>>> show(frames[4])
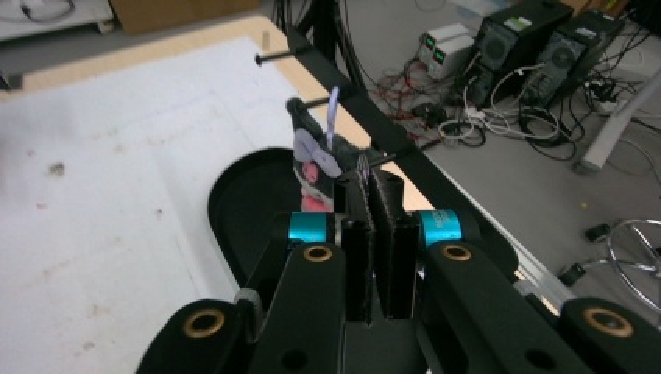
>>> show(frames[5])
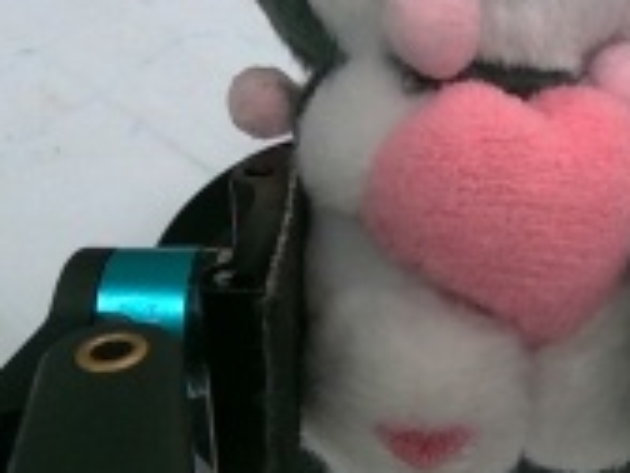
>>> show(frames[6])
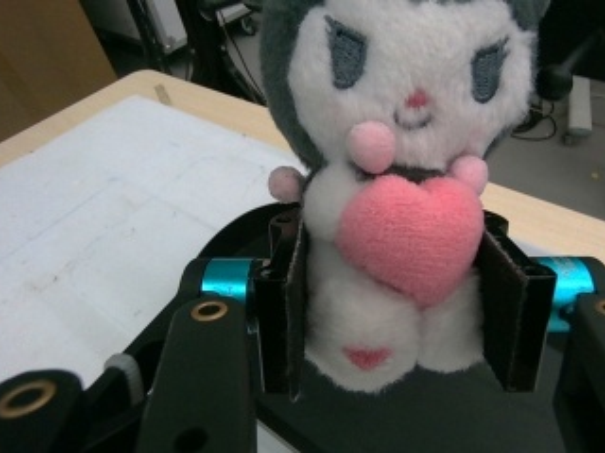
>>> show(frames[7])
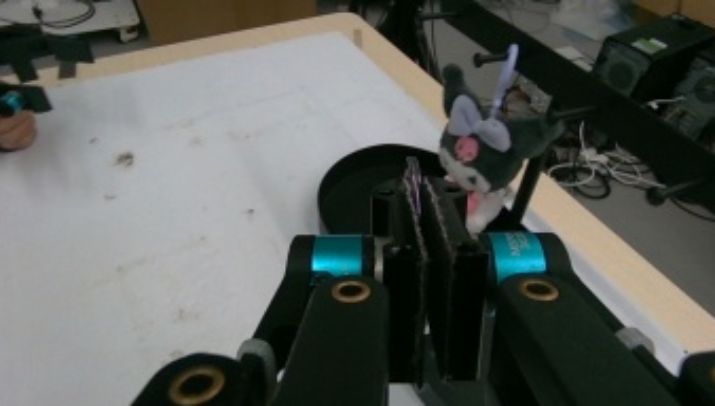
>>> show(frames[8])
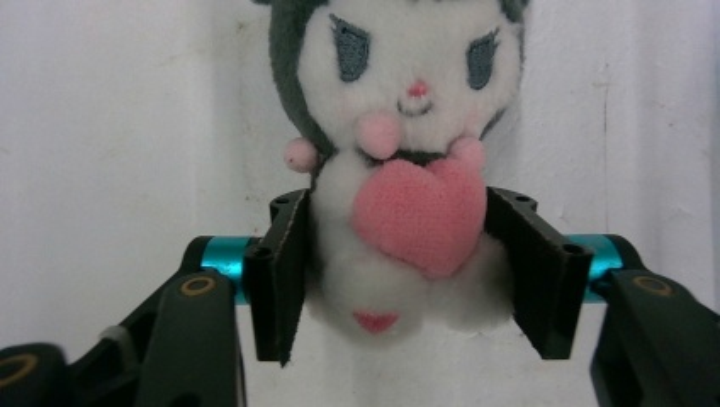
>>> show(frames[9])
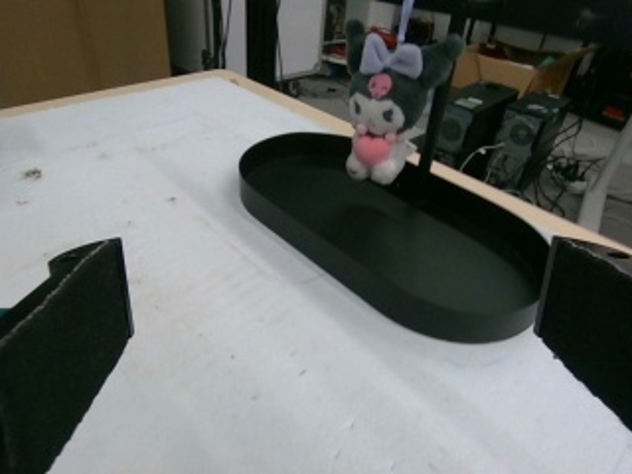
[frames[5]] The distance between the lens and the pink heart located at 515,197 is 76 millimeters.
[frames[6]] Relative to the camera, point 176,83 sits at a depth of 558 millimeters.
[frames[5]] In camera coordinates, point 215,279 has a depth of 79 millimeters.
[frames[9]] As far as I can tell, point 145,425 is 223 millimeters from the camera.
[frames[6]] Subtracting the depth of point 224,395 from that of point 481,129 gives 27 millimeters.
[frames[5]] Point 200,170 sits 357 millimeters from the camera.
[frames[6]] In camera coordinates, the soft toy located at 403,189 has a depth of 77 millimeters.
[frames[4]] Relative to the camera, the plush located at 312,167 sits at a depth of 282 millimeters.
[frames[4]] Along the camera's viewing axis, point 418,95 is 1537 millimeters out.
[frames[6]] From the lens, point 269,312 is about 76 millimeters away.
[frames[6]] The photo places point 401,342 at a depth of 85 millimeters.
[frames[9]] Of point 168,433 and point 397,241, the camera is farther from point 397,241.
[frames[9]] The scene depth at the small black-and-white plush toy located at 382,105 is 347 millimeters.
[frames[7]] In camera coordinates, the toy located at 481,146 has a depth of 318 millimeters.
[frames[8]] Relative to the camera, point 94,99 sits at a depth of 137 millimeters.
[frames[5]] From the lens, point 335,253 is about 89 millimeters away.
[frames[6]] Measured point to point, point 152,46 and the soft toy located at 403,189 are 1408 millimeters apart.
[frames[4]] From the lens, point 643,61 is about 1799 millimeters away.
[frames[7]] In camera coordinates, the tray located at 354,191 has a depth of 453 millimeters.
